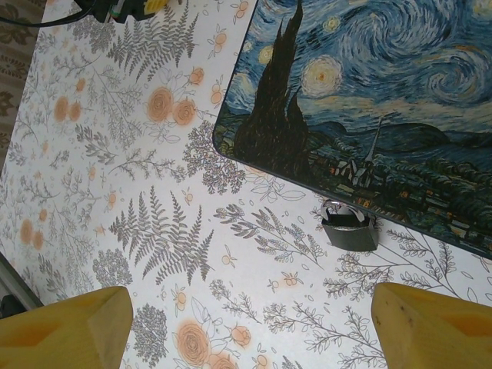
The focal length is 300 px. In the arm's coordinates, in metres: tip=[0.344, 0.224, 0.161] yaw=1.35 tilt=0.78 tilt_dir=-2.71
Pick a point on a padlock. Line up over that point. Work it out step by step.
Padlock: at (350, 228)
Going straight down, the gripper lands at: (353, 258)
Offset right in the image ≈ 0.005 m
Offset up in the image ≈ 0.022 m
Image right, in the arm's axes = (cos(yaw), sin(yaw)) = (cos(1.35), sin(1.35)) = (0.219, 0.976)
Image up, in the arm's axes = (-sin(yaw), cos(yaw)) = (-0.976, 0.219)
Move = offset right * image right + offset up * image up = 0.005 * (0.219, 0.976) + 0.022 * (-0.976, 0.219) = (-0.020, 0.010) m
New position = tip + move = (0.344, 0.224) + (-0.020, 0.010) = (0.324, 0.234) m
Distance to move = sqrt((-0.020)^2 + 0.010^2) = 0.022 m
Lined up before the move (within 0.02 m)? 0.022 >= 0.02, so no
